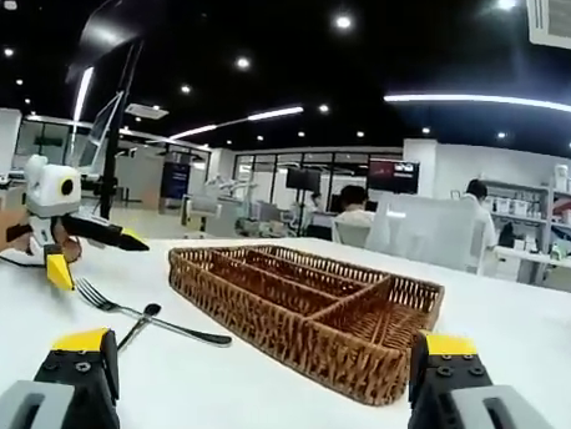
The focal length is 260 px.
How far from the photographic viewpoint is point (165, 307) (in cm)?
29.9

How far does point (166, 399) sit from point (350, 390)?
145 mm

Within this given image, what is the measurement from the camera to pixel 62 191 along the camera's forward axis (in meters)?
0.254

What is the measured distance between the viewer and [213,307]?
0.952 ft

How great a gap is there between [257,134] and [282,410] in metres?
5.616

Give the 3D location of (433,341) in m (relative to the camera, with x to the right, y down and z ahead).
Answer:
(0.065, 0.053, 0.091)

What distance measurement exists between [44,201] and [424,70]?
366.2 cm

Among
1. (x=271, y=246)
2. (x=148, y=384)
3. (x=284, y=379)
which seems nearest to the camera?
(x=148, y=384)

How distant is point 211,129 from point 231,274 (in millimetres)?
5510

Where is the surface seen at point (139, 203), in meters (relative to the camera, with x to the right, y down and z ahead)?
(-3.065, -0.232, 4.925)

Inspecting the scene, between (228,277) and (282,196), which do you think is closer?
(228,277)

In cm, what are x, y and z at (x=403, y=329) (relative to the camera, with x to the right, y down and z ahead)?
(15.6, 14.7, 29.4)

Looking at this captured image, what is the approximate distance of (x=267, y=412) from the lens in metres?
0.155

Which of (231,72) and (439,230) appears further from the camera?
(231,72)

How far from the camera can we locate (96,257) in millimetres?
413

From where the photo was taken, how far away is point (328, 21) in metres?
2.253

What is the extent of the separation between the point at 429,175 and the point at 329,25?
3285mm

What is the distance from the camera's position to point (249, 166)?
557.3 cm

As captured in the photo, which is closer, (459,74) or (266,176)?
(459,74)

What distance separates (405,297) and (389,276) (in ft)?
0.150

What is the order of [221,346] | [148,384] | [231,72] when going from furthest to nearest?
1. [231,72]
2. [221,346]
3. [148,384]

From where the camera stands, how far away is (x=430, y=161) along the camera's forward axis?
4.392 metres

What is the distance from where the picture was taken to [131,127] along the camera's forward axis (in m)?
5.013
